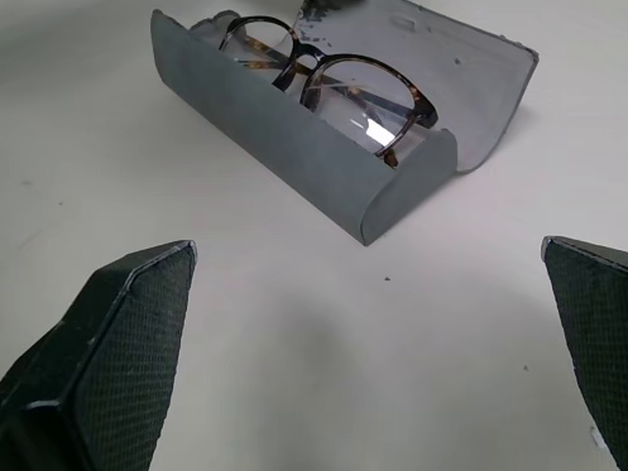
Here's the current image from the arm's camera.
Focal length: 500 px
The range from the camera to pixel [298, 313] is 168 mm.
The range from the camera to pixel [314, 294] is 174 mm.
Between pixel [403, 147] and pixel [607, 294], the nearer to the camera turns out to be pixel [607, 294].
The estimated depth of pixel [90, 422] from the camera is 60 mm.
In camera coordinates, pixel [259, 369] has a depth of 152 mm.
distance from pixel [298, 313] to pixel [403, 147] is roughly 82 mm
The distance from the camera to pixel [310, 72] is 234 mm.
